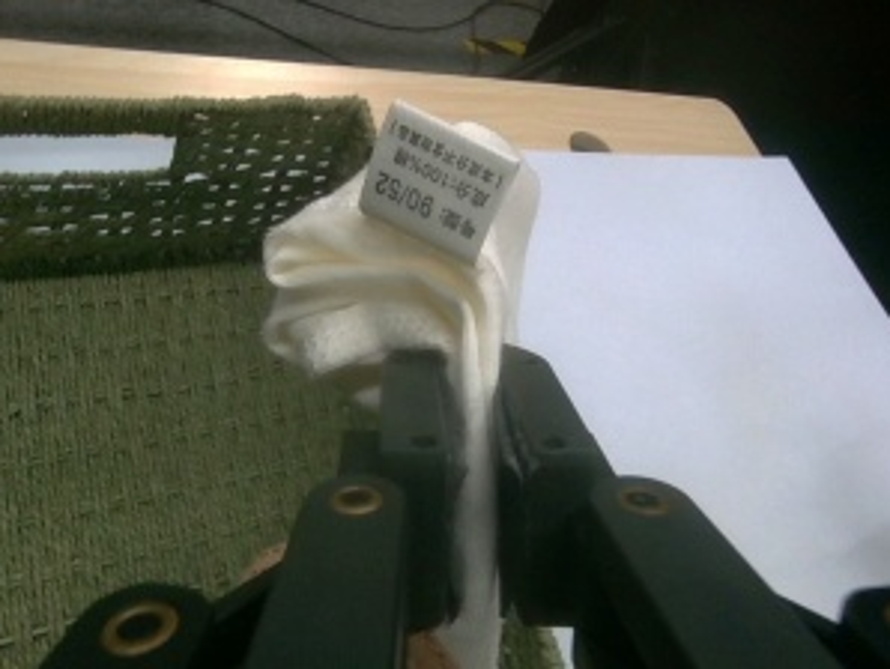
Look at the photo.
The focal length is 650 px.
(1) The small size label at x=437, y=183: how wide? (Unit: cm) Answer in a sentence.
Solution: The span of the small size label at x=437, y=183 from edge to edge is 2.3 cm.
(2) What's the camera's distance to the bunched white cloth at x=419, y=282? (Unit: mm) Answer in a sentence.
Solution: In camera coordinates, the bunched white cloth at x=419, y=282 has a depth of 105 mm.
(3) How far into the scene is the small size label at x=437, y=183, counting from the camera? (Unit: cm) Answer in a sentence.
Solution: The small size label at x=437, y=183 sits 10.1 cm from the camera.
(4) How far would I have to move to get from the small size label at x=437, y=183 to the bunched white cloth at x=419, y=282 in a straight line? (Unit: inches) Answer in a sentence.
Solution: The estimated distance from the bunched white cloth at x=419, y=282 to the small size label at x=437, y=183 is 0.6 in.
